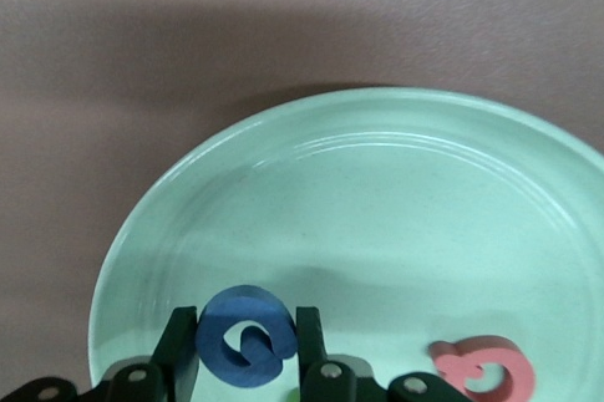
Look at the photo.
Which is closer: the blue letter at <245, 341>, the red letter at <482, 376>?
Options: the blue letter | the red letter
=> the blue letter
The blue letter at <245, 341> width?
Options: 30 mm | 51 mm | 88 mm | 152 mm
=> 30 mm
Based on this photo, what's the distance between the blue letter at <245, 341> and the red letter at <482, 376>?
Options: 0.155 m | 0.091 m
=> 0.091 m
